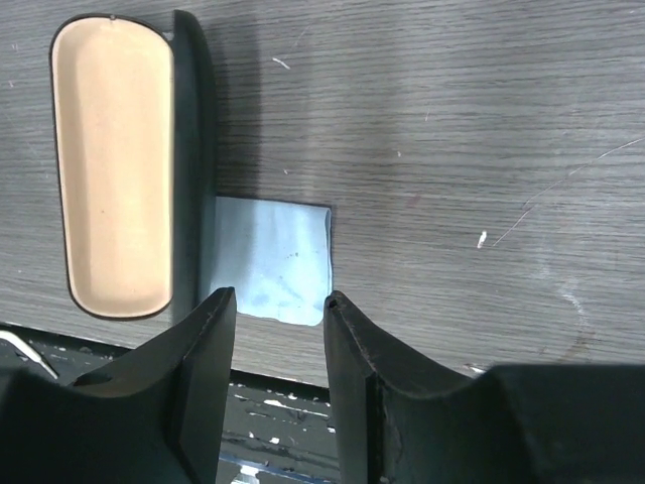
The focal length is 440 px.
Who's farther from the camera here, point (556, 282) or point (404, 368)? point (556, 282)
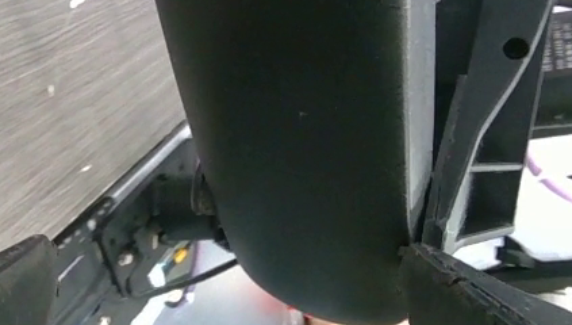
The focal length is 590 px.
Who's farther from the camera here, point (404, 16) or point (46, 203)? point (46, 203)
